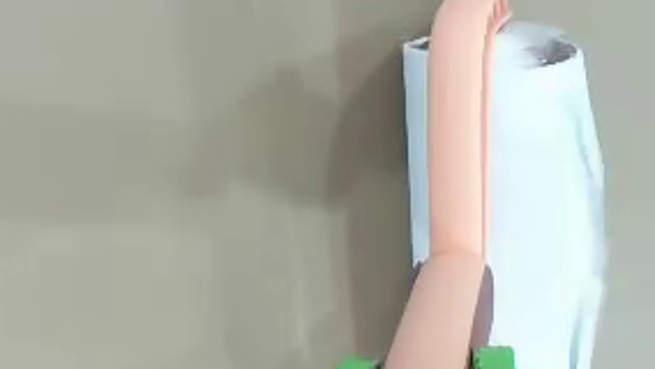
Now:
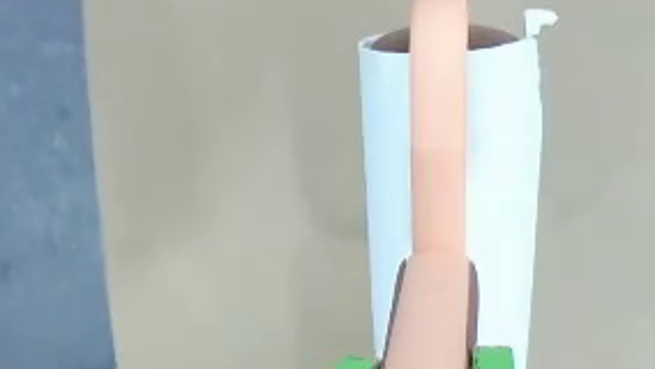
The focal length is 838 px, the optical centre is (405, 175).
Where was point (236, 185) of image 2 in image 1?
out of view
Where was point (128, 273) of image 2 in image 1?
out of view
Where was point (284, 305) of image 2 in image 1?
out of view
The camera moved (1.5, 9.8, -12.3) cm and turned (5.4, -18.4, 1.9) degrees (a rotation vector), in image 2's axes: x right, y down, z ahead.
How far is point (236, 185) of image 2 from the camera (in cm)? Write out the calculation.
Match in image 1: out of view, so can't triangulate
Depth by eye: about 32.0 cm
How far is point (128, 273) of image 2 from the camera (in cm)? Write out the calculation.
Match in image 1: out of view, so can't triangulate
Depth by eye: about 31.2 cm
